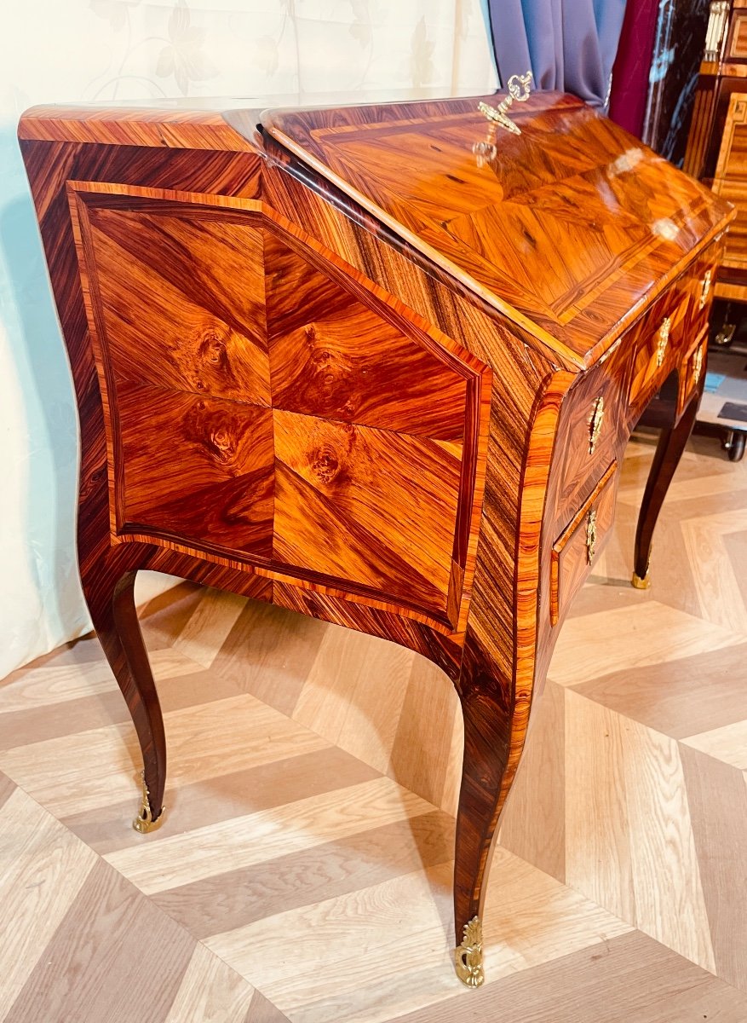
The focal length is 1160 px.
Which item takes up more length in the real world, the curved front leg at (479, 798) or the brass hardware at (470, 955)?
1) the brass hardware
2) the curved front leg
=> 2) the curved front leg
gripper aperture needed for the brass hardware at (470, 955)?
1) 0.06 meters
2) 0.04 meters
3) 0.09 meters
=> 2) 0.04 meters
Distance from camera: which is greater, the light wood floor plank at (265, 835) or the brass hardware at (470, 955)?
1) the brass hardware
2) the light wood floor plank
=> 2) the light wood floor plank
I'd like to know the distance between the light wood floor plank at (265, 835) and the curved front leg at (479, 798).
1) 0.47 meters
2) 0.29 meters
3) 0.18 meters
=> 1) 0.47 meters
